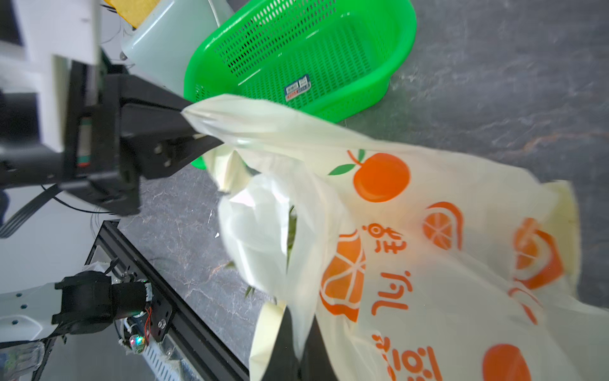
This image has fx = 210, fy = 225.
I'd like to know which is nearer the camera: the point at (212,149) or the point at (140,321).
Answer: The point at (212,149)
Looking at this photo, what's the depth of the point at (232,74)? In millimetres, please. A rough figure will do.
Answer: 467mm
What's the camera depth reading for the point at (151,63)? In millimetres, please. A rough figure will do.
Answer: 451mm
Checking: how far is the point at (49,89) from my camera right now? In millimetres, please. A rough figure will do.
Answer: 98mm
